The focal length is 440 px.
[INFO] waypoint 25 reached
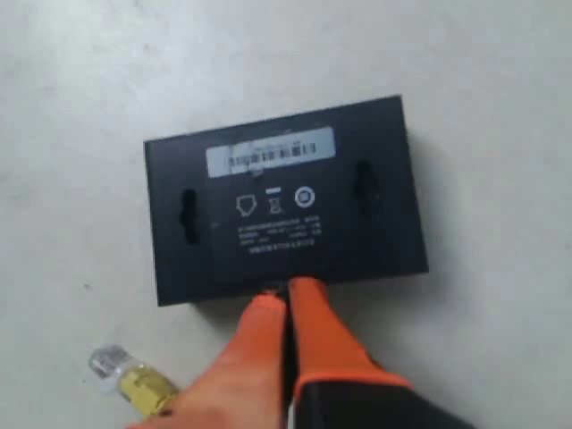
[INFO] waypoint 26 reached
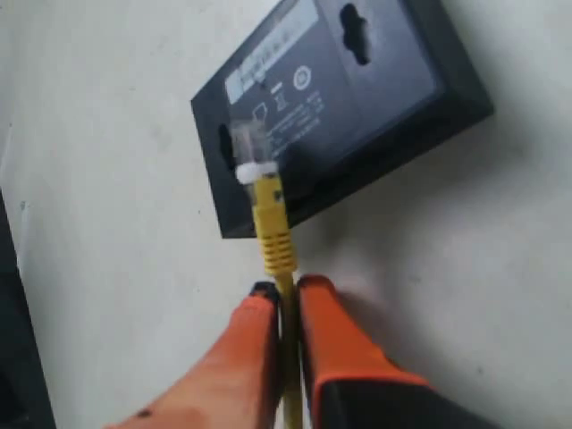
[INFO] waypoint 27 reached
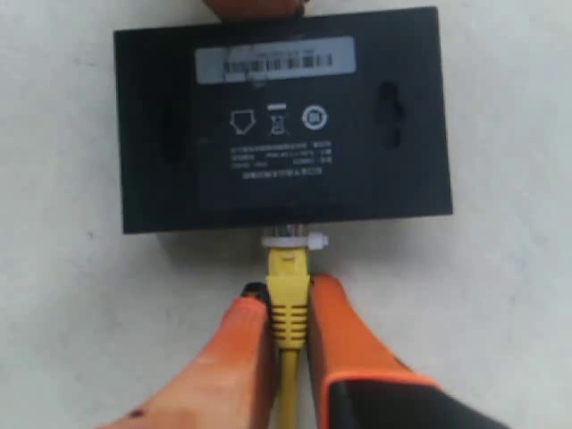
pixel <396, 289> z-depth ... 133 mm
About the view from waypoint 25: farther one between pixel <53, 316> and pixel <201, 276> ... Pixel <53, 316>
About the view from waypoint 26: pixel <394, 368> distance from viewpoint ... 76 mm
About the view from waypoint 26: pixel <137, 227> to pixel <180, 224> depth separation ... 34 mm
